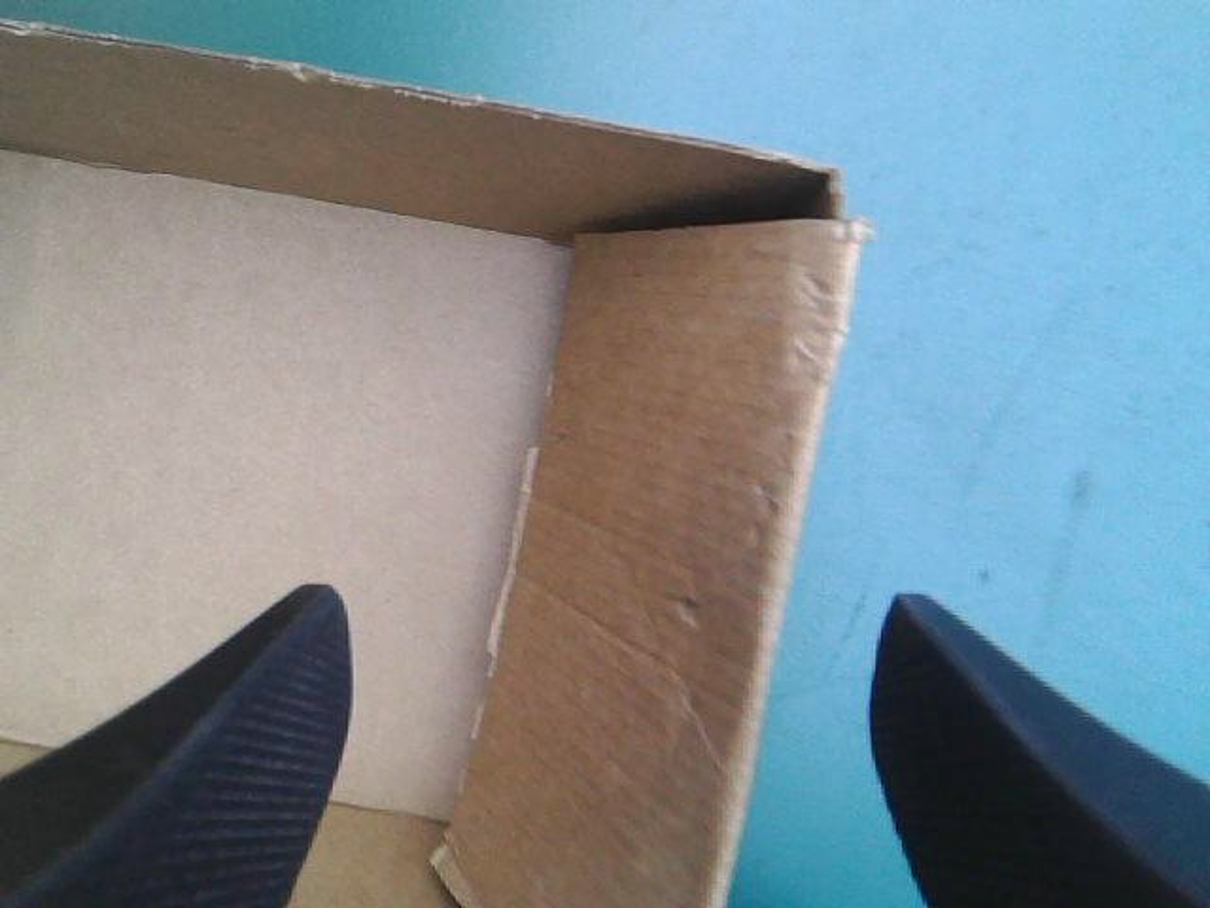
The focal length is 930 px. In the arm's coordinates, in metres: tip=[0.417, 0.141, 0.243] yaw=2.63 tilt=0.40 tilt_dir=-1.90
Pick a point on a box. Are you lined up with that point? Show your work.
Box: at (477, 364)
Where the gripper would land: (644, 534)
Offset right in the picture ≈ -0.050 m
Offset up in the picture ≈ 0.050 m
Picture right, in the arm's axes = (cos(yaw), sin(yaw)) = (cos(2.63), sin(2.63)) = (-0.872, 0.490)
Picture up, in the arm's axes = (-sin(yaw), cos(yaw)) = (-0.490, -0.872)
Move = offset right * picture right + offset up * picture up = -0.050 * (-0.872, 0.490) + 0.050 * (-0.490, -0.872) = (0.019, -0.068) m
Target = tip + move = (0.417, 0.141) + (0.019, -0.068) = (0.436, 0.073) m
Distance to move = sqrt(0.019^2 + (-0.068)^2) = 0.071 m
Lined up (within 0.02 m)? 0.071 >= 0.02, so no
